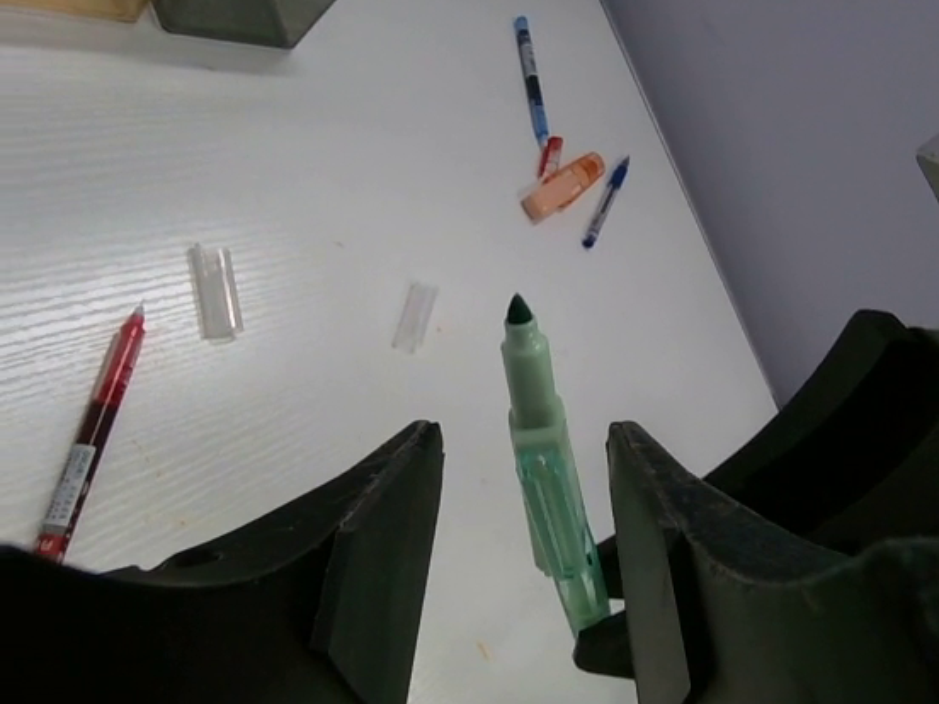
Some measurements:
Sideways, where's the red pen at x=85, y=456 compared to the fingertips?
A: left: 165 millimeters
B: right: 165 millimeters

A

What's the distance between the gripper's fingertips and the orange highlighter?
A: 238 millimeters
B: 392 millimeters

B

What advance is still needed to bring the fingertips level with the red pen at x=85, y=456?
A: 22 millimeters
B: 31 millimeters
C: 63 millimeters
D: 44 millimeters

D

